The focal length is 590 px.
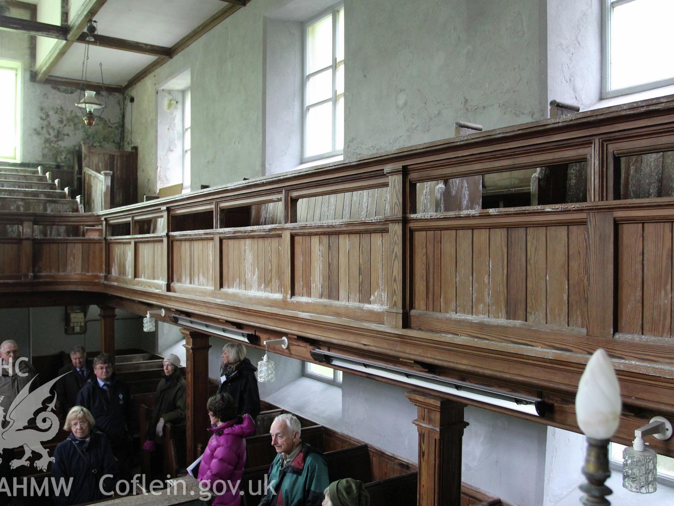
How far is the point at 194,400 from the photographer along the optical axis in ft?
21.1

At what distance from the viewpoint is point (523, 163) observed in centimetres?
288

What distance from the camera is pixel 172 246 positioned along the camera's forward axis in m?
6.57

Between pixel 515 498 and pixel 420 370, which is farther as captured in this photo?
pixel 515 498

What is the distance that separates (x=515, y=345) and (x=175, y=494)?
9.66ft

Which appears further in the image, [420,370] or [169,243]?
[169,243]

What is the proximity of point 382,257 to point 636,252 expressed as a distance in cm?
155

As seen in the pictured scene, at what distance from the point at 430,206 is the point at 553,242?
1.84m

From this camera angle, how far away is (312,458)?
3.97 m

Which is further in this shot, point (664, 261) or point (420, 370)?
point (420, 370)

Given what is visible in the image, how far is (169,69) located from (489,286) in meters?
10.6

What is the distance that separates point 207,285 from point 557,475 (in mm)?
3564

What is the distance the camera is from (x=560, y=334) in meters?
2.68

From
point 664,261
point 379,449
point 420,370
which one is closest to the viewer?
point 664,261

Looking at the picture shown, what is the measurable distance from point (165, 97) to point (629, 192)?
37.8 ft

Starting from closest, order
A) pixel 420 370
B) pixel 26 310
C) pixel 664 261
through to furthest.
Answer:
pixel 664 261 → pixel 420 370 → pixel 26 310

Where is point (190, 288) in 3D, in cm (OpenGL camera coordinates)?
(-153, -37, -615)

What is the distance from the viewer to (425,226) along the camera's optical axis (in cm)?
334

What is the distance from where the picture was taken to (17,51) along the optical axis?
14.0 m

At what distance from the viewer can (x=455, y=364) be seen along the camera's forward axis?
320 centimetres

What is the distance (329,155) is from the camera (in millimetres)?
8085

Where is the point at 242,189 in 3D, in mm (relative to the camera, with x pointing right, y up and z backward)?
(-819, 548, -5107)

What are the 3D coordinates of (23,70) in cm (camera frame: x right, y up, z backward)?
(-748, 435, -1397)
